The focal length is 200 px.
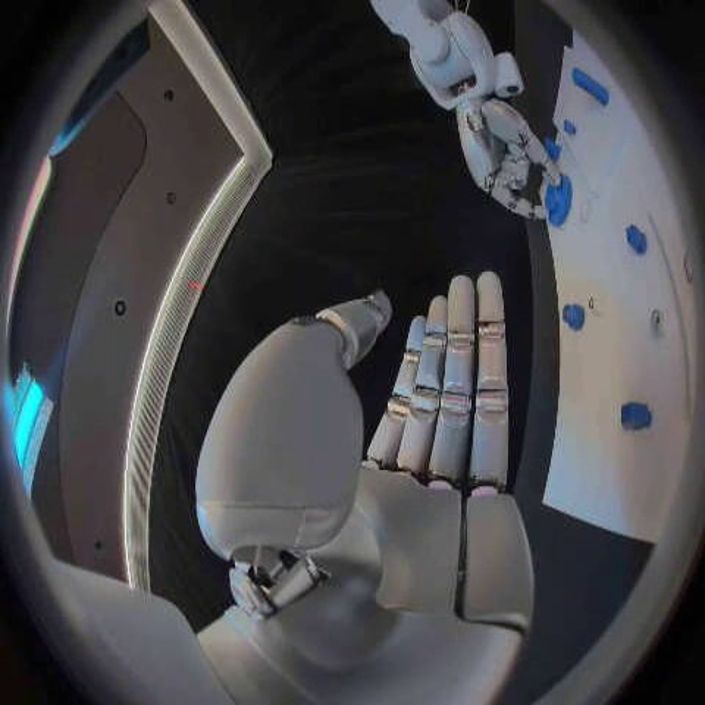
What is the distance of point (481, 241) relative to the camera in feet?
1.83

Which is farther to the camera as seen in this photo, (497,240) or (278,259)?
(278,259)

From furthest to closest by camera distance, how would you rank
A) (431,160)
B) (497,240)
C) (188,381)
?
(188,381)
(431,160)
(497,240)

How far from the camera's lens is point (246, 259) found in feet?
3.19

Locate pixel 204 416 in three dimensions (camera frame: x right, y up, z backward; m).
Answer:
(-0.731, -0.242, -0.794)

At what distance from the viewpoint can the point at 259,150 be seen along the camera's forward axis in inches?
45.56

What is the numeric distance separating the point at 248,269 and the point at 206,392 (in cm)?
55.4

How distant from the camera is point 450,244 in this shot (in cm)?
59.4

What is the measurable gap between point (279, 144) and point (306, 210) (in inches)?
36.53

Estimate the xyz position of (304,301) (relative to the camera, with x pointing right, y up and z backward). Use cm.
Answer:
(-19.1, 16.3, -74.3)

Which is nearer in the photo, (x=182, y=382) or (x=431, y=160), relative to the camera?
(x=431, y=160)

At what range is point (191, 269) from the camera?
991mm

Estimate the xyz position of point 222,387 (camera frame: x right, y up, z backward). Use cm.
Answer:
(-60.2, -11.8, -78.9)

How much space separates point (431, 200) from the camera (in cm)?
66.6

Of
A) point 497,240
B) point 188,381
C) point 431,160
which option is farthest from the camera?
point 188,381

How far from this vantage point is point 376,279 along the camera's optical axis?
2.170ft

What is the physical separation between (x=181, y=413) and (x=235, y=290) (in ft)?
2.16

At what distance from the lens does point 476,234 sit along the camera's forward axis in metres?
0.57

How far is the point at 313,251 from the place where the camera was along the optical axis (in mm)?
801

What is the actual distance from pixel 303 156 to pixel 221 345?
1.15m

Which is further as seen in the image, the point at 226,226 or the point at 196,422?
the point at 226,226

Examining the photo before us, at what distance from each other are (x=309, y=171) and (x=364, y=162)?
38.2 centimetres

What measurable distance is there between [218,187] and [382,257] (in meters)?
1.27
